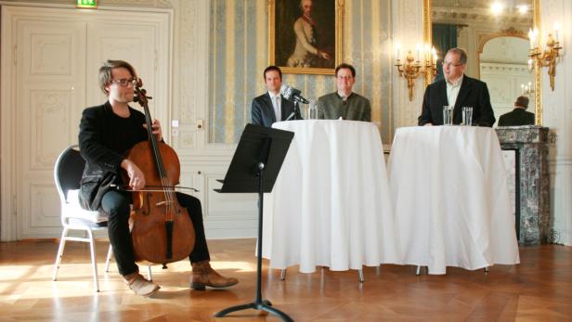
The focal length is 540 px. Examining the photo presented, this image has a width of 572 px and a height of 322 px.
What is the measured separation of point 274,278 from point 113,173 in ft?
3.90

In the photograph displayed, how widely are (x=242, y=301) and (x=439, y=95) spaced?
7.83ft

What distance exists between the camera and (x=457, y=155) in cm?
348

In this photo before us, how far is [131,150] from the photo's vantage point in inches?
113

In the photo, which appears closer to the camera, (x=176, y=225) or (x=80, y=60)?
(x=176, y=225)

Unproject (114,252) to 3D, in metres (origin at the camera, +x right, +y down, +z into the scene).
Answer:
(-0.91, 0.49, 2.87)

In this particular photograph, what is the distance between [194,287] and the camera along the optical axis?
3078 millimetres

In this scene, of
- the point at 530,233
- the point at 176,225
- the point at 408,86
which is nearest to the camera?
the point at 176,225

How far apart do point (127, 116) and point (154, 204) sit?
718mm

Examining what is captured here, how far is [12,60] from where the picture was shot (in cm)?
557

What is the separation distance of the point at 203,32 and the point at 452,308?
4.16 metres

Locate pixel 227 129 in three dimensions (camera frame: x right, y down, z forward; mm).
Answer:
(-638, -342, 5852)

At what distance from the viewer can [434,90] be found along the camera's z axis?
431cm

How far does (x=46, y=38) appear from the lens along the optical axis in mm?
5637

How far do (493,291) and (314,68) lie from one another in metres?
3.60

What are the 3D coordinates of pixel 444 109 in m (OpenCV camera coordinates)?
(1.05, -0.34, 3.58)

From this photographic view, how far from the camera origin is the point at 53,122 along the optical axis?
567 centimetres

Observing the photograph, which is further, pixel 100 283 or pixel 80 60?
pixel 80 60

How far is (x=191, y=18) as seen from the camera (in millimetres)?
5789

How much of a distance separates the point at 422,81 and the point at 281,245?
3723mm

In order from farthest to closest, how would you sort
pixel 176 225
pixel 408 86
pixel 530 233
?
pixel 408 86
pixel 530 233
pixel 176 225

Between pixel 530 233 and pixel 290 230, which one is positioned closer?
pixel 290 230

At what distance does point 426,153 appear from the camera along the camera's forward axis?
137 inches
